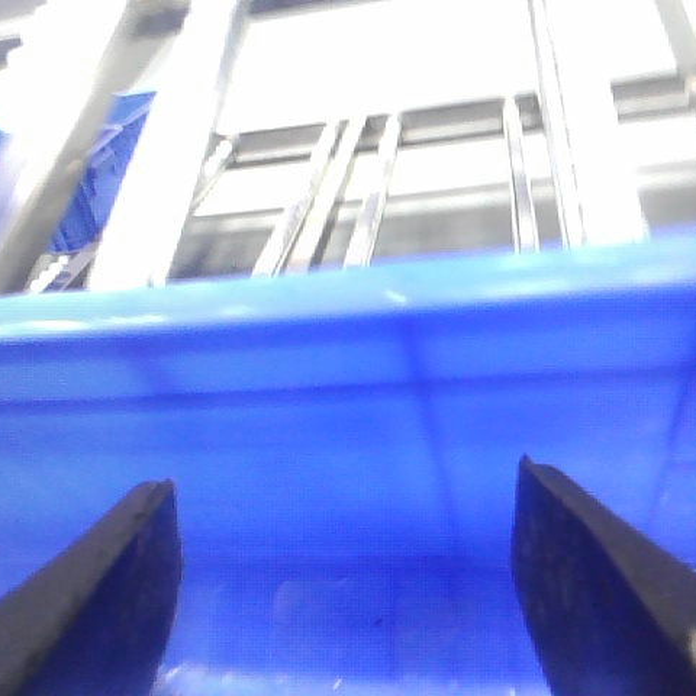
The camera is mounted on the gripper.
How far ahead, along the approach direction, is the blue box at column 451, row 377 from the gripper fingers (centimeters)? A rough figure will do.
6 cm.
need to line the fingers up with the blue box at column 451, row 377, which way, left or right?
Right.
